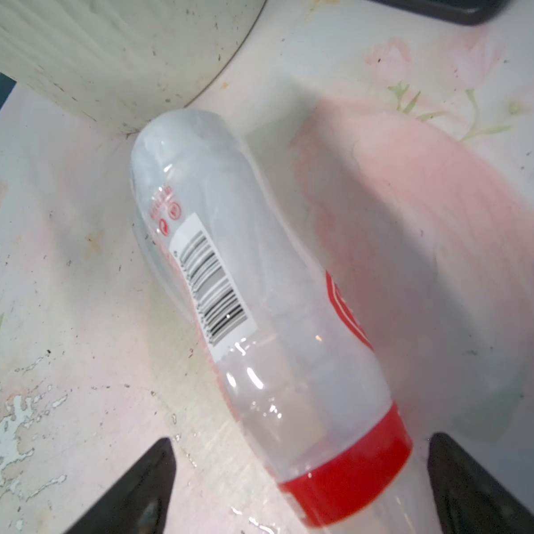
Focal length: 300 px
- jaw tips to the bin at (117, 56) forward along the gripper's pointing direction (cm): 14.7
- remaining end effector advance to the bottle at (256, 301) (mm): 19
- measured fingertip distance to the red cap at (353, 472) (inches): 0.8
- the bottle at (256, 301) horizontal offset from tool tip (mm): left: 12
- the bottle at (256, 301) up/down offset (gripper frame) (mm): up: 40
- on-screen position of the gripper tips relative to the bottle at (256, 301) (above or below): below
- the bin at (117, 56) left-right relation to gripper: left
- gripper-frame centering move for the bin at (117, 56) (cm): left: 10.1 and up: 11.7
